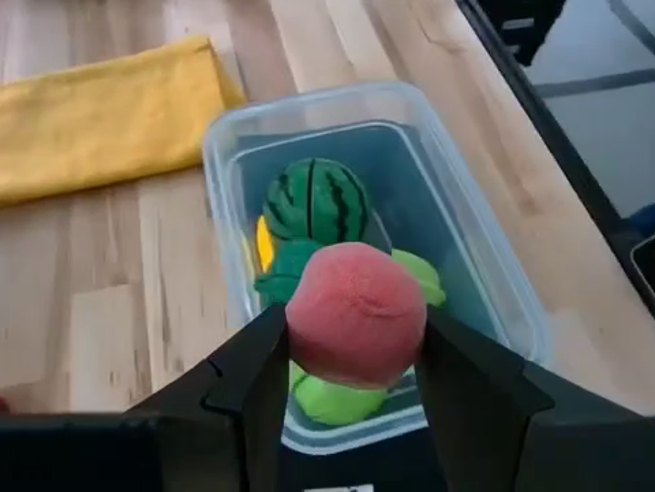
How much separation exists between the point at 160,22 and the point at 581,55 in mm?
1915

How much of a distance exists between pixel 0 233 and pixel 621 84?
2071 mm

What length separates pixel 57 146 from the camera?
308mm

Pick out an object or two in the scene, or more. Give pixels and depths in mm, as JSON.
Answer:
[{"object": "tupperware", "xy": [496, 289], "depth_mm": 203}]

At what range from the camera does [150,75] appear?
34.9 centimetres

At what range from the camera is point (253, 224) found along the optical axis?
0.956 ft

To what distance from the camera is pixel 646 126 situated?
1613 millimetres

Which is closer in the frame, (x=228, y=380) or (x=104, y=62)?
(x=228, y=380)

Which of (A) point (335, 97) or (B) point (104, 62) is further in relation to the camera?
(B) point (104, 62)

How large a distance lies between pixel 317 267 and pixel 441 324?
29 mm

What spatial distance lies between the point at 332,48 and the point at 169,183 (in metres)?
0.20

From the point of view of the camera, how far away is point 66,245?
0.932 feet

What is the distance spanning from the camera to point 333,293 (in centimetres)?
8.9

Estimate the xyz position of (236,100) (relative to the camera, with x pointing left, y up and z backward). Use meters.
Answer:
(0.071, 0.114, -0.345)

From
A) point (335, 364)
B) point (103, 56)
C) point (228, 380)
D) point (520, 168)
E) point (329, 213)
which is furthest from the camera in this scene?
point (103, 56)

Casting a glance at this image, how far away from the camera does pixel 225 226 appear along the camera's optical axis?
20.2 cm

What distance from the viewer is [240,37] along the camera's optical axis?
39.7 cm

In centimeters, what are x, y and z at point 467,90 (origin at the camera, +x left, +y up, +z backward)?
(-12.0, 13.3, -38.2)
